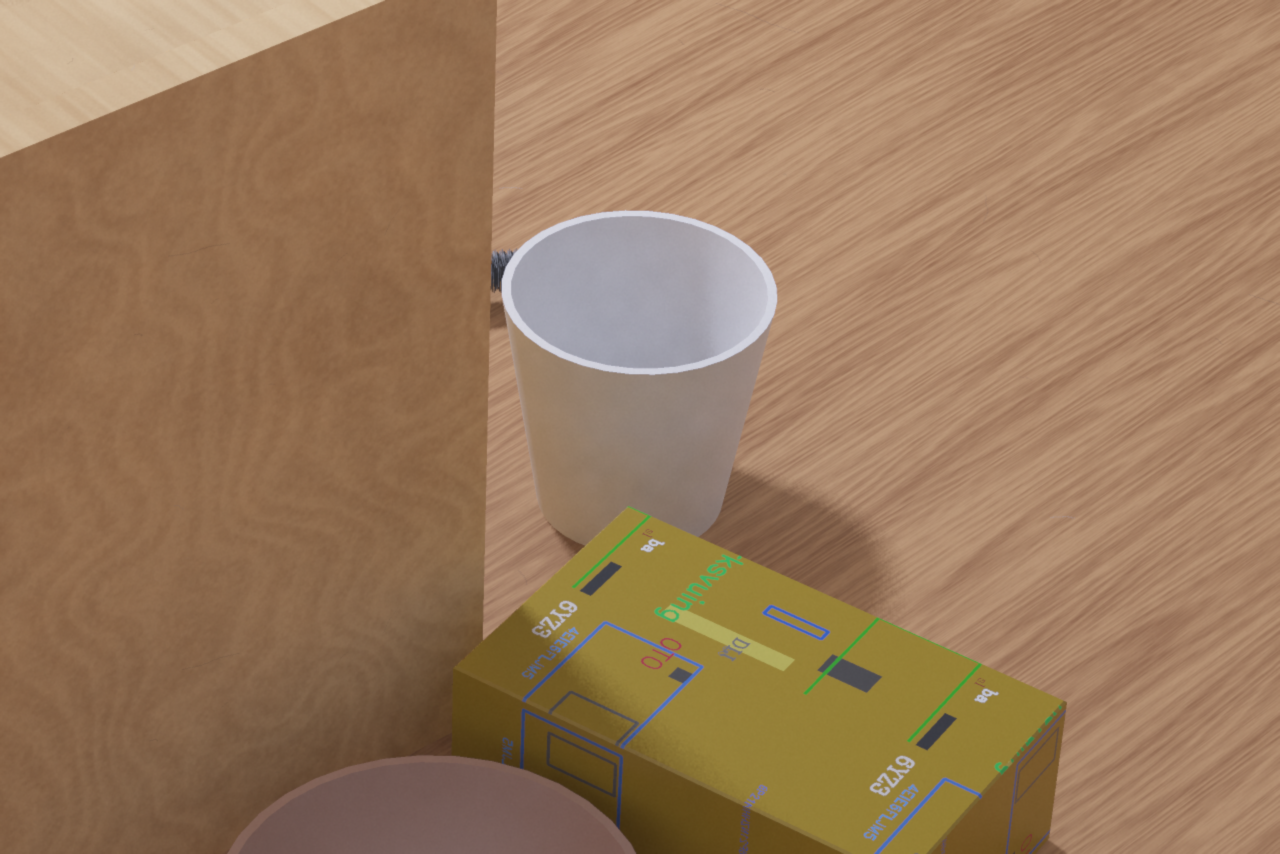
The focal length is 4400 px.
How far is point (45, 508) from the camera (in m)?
1.222
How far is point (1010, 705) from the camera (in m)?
1.334
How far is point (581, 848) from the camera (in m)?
1.319
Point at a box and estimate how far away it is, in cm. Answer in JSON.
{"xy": [753, 711], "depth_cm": 132.7}
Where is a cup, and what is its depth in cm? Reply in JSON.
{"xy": [635, 320], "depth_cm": 149.8}
